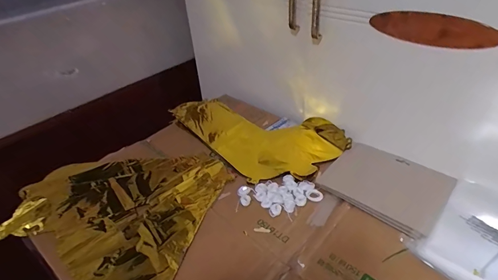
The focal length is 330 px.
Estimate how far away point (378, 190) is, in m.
0.622
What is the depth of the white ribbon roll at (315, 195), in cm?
61.3
